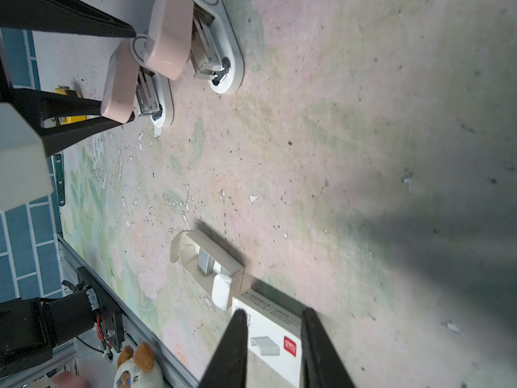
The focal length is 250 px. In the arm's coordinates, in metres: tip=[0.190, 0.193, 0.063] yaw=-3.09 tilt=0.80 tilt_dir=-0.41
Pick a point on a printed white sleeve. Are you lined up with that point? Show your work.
Printed white sleeve: at (274, 347)
Going straight down, the gripper lands at: (333, 270)
Gap right in the image ≈ -0.026 m
Gap up in the image ≈ -0.047 m
Image right, in the arm's axes = (cos(yaw), sin(yaw)) = (cos(-3.09), sin(-3.09)) = (-0.999, -0.052)
Image up, in the arm's axes = (-sin(yaw), cos(yaw)) = (0.052, -0.999)
Move = gap right × image right + gap up × image up = -0.026 × (-0.999, -0.052) + (-0.047) × (0.052, -0.999) = (0.024, 0.048) m
Target = tip + move = (0.190, 0.193) + (0.024, 0.048) = (0.214, 0.241) m
Length of the move = √(0.024² + 0.048²) = 0.054 m
Lined up (within 0.02 m)? 0.054 ≥ 0.02, so no
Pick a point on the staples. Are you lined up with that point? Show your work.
Staples: at (207, 263)
Going straight down, the gripper lands at: (333, 270)
Gap right in the image ≈ -0.102 m
Gap up in the image ≈ -0.027 m (as if seen from straight overhead; perspective puts the point's pixel above the landing spot)
Image right, in the arm's axes = (cos(yaw), sin(yaw)) = (cos(-3.09), sin(-3.09)) = (-0.999, -0.052)
Image up, in the arm's axes = (-sin(yaw), cos(yaw)) = (0.052, -0.999)
Move = gap right × image right + gap up × image up = -0.102 × (-0.999, -0.052) + (-0.027) × (0.052, -0.999) = (0.100, 0.032) m
Target = tip + move = (0.190, 0.193) + (0.100, 0.032) = (0.290, 0.225) m
Length of the move = √(0.100² + 0.032²) = 0.105 m
Lined up (within 0.02 m)? 0.105 ≥ 0.02, so no
